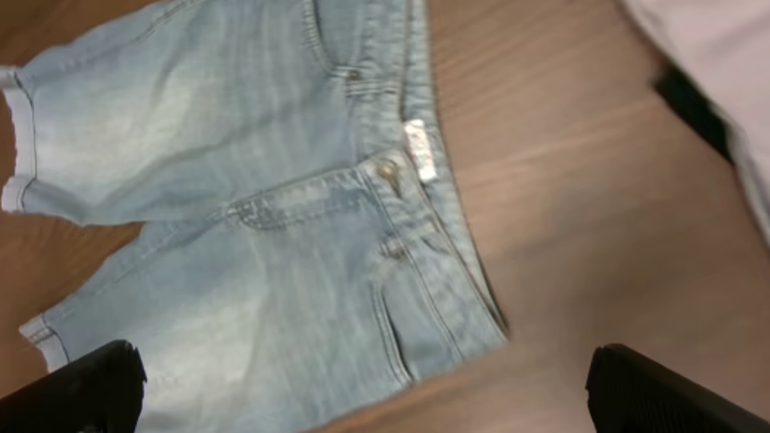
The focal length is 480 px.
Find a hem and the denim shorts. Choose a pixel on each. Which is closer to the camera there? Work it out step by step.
Hem: pixel (5, 77), depth ≈ 60.9 cm
Denim shorts: pixel (227, 121), depth ≈ 48.6 cm
Depths: 48.6 < 60.9
Closer to the camera: denim shorts
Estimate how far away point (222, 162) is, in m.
0.49
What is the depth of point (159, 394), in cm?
52.1
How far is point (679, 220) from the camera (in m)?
0.34
